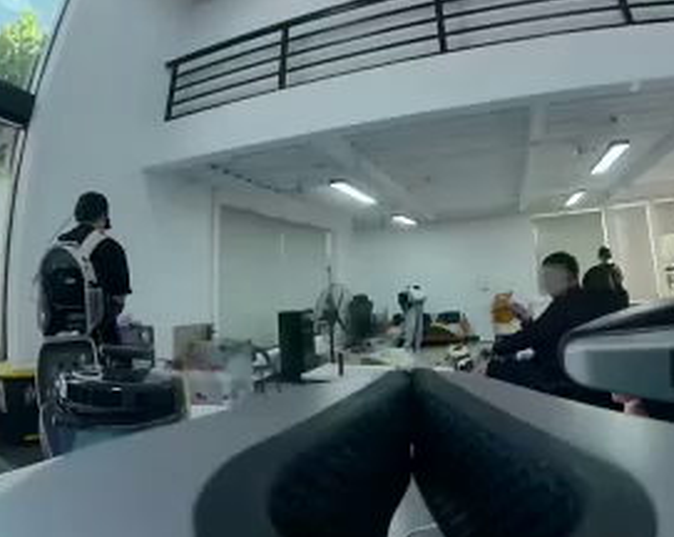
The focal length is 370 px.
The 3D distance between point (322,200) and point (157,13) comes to 463 cm.
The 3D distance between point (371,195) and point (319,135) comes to 274 cm.
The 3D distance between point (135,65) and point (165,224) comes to 224 cm.
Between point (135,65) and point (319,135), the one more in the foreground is point (319,135).
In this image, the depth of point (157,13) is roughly 464 cm.
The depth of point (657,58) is 218 cm.
